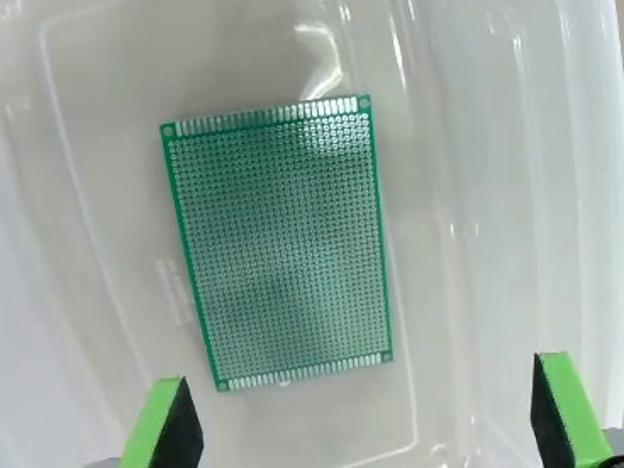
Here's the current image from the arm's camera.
**Question:** From this vantage point, how far off is the surface at (9, 109)? Tell me briefly.
**Answer:** Somewhere near 8.5 inches.

**Question:** Where along the depth axis is the surface at (460, 9), counting from the camera? Tell me briefly.
**Answer:** Looks like 8.0 inches.

**Question:** hey which is further back, the surface at (370, 126) or the surface at (341, 368)
Tell me briefly.
**Answer:** The surface at (341, 368) lies farther out.

**Question:** Report the point-to-point distance between the surface at (441, 345) and the surface at (501, 36). Tell me briefly.
**Answer:** The distance is about 5.9 inches.

**Question:** Which has the larger depth value, the surface at (501, 36) or the surface at (441, 345)? Tell me briefly.
**Answer:** The surface at (441, 345) sits farther back.

**Question:** Work out how far the surface at (231, 433) is from the camera's viewpoint. Tell me briefly.
**Answer:** About 11.1 inches.

